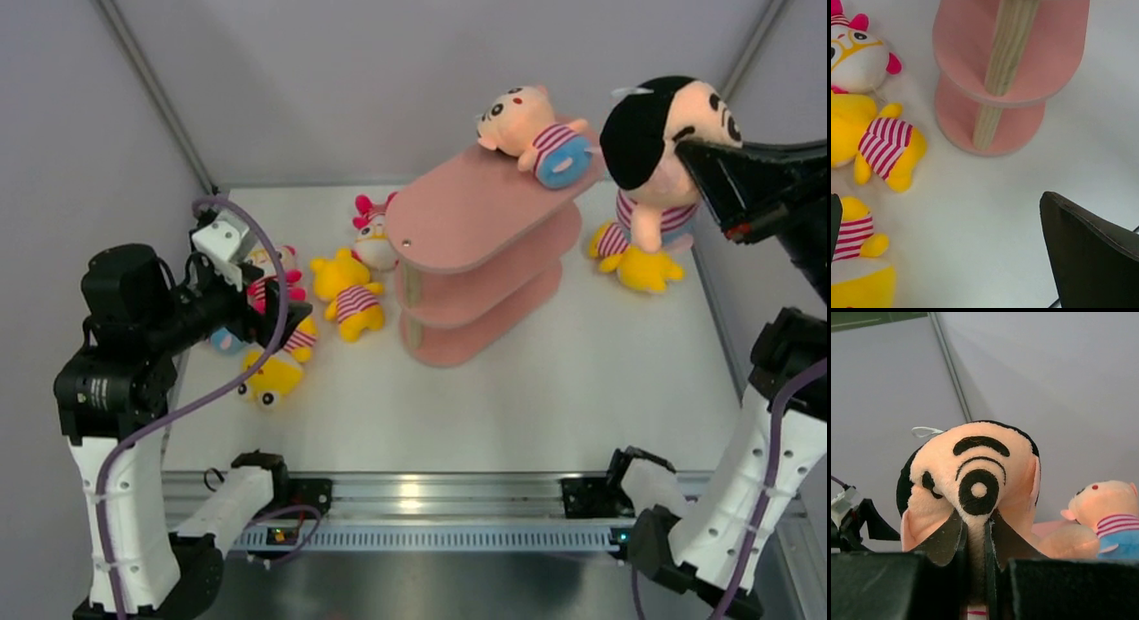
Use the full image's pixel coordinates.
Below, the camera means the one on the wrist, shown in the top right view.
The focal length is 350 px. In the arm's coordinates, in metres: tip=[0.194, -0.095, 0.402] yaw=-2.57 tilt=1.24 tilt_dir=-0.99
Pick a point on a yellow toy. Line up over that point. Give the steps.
Yellow toy: at (856, 300)
Spot straight below the gripper: (951, 266)
Offset right in the picture ≈ -0.115 m
Offset up in the picture ≈ -0.045 m
Picture right, in the arm's axes = (cos(yaw), sin(yaw)) = (cos(-2.57), sin(-2.57)) = (-0.841, -0.541)
Picture up, in the arm's axes = (-sin(yaw), cos(yaw)) = (0.541, -0.841)
Move = offset right × picture right + offset up × picture up = -0.115 × (-0.841, -0.541) + (-0.045) × (0.541, -0.841) = (0.072, 0.100) m
Target = tip + move = (0.194, -0.095) + (0.072, 0.100) = (0.266, 0.005) m
Length of the move = √(0.072² + 0.100²) = 0.123 m
Lined up before moving (within 0.02 m)? 0.123 ≥ 0.02, so no
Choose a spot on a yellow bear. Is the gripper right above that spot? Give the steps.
Yellow bear: at (865, 138)
Spot straight below the gripper: (951, 266)
Offset right in the picture ≈ -0.119 m
Offset up in the picture ≈ 0.169 m
Picture right, in the arm's axes = (cos(yaw), sin(yaw)) = (cos(-2.57), sin(-2.57)) = (-0.841, -0.541)
Picture up, in the arm's axes = (-sin(yaw), cos(yaw)) = (0.541, -0.841)
Move = offset right × picture right + offset up × picture up = -0.119 × (-0.841, -0.541) + 0.169 × (0.541, -0.841) = (0.192, -0.078) m
Target = tip + move = (0.194, -0.095) + (0.192, -0.078) = (0.386, -0.173) m
Length of the move = √(0.192² + (-0.078)²) = 0.207 m
Lined up (within 0.02 m)? 0.207 ≥ 0.02, so no
